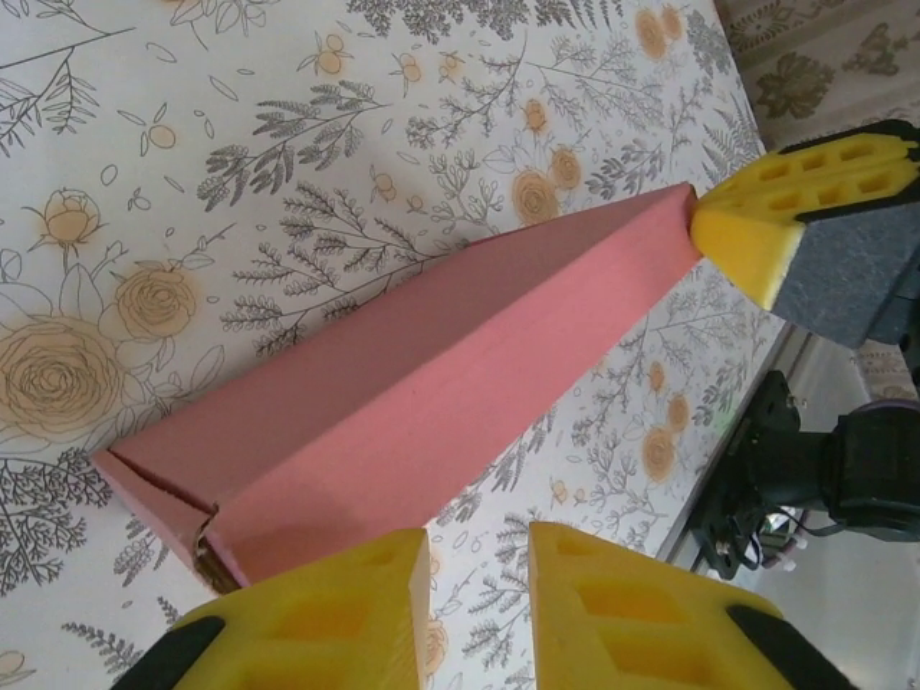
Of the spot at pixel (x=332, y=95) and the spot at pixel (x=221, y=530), the spot at pixel (x=221, y=530) is higher.
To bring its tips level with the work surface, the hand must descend 6.3 in.
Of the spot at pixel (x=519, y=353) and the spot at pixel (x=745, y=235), the spot at pixel (x=745, y=235) is higher.
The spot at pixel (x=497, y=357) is 5.1 in above the work surface.
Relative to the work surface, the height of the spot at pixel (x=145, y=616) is 0.0 in.
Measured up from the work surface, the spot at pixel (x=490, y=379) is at 5.1 in.
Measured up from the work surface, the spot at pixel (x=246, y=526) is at 5.1 in.
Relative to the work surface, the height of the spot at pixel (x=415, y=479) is 5.1 in.
